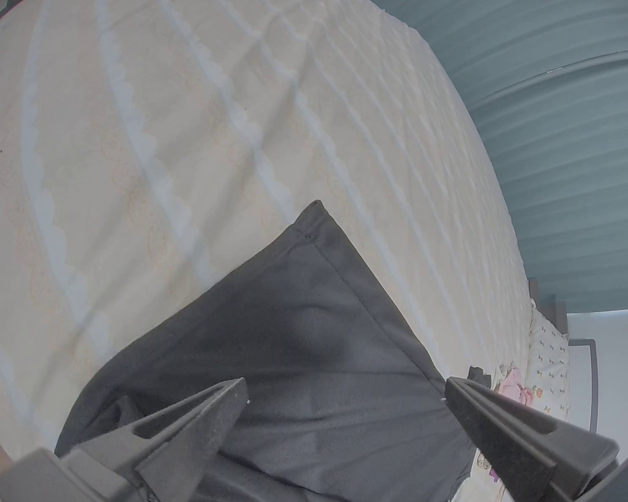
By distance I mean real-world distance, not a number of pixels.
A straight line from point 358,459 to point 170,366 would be 18.4 cm long.
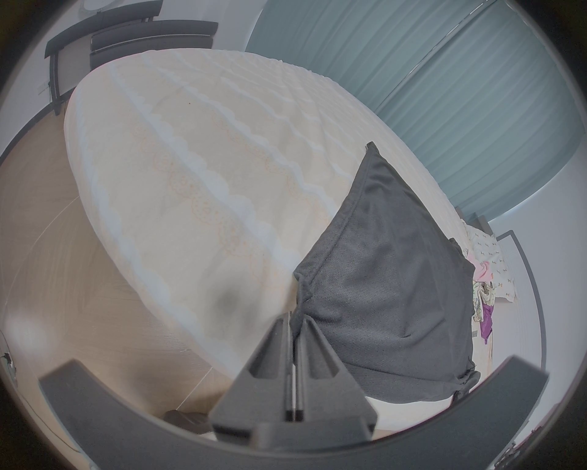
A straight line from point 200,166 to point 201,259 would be 7.4 cm long.
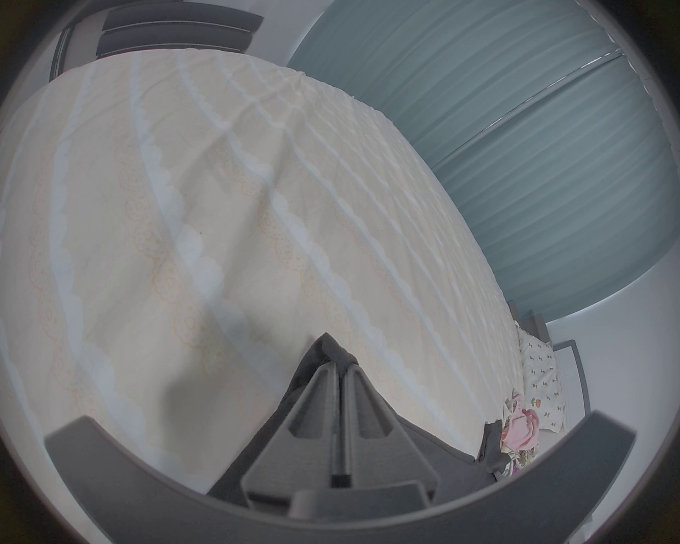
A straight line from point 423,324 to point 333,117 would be 42.1 cm long.
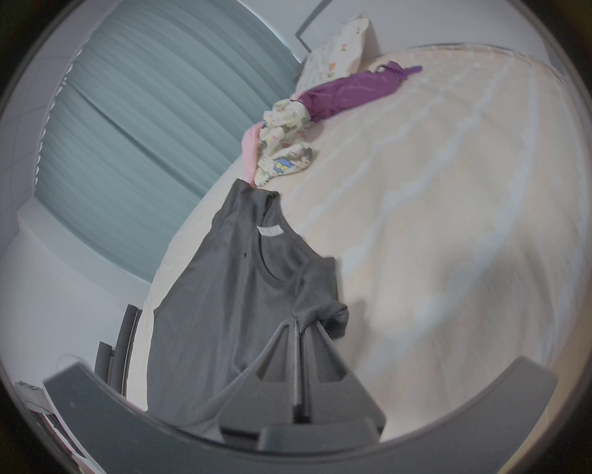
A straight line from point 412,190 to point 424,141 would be 7.8 cm long.
